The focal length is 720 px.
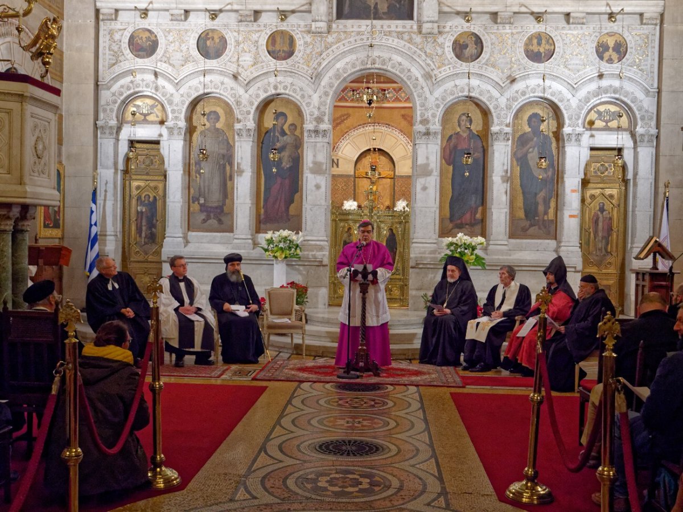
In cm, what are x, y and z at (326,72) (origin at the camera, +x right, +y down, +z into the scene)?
(-30, -360, 1419)

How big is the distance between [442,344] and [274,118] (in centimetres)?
633

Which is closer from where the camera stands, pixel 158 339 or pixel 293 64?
pixel 158 339

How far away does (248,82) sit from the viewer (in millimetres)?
14250

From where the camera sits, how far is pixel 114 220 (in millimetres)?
14391

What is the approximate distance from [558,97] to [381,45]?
141 inches

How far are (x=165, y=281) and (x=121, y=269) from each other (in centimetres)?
474

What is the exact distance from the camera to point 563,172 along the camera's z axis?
14.1 metres

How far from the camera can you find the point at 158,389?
214 inches

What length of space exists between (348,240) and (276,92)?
333 cm

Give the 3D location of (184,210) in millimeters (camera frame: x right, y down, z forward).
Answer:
(-3132, -915, 14430)

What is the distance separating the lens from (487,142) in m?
14.3

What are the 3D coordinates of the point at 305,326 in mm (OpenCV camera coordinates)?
(-595, 1185, 12086)

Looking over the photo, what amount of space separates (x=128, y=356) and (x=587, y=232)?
1132cm

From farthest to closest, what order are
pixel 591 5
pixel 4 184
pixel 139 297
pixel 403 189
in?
pixel 403 189 > pixel 591 5 > pixel 139 297 > pixel 4 184

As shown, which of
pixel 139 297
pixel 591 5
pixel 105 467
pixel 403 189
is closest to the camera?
pixel 105 467

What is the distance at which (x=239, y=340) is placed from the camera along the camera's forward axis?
407 inches

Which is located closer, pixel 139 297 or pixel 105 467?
pixel 105 467

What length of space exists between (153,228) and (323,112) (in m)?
4.17

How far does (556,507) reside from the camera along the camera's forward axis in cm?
499

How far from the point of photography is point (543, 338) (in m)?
5.21

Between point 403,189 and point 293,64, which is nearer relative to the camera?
point 293,64

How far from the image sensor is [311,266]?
553 inches
